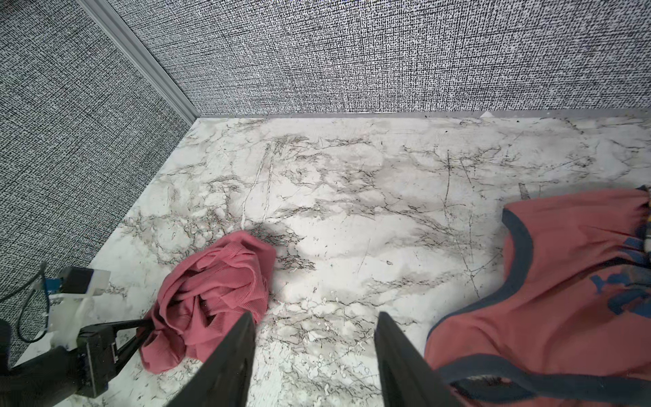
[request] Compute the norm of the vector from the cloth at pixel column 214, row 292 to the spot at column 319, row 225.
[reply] That's roughly 18.7cm.
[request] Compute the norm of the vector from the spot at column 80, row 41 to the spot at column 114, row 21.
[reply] That's roughly 9.0cm.
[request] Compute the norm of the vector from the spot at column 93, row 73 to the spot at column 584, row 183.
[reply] That's roughly 97.2cm.
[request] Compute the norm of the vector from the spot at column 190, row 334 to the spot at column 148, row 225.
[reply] That's roughly 32.9cm.
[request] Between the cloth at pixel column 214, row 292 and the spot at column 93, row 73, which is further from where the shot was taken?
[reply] The farther one is the spot at column 93, row 73.
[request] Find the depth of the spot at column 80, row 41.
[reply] 52.7cm or so.
